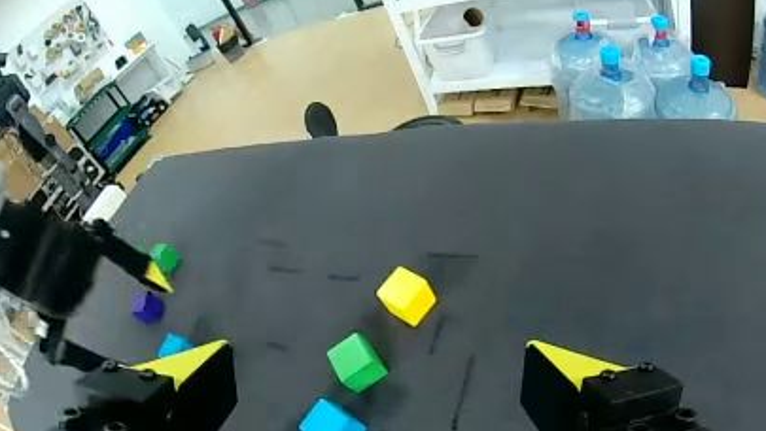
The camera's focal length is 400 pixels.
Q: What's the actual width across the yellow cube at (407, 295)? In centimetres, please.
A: 4.0 centimetres
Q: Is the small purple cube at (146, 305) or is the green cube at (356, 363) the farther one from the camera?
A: The small purple cube
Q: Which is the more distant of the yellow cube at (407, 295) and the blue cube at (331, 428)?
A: The yellow cube
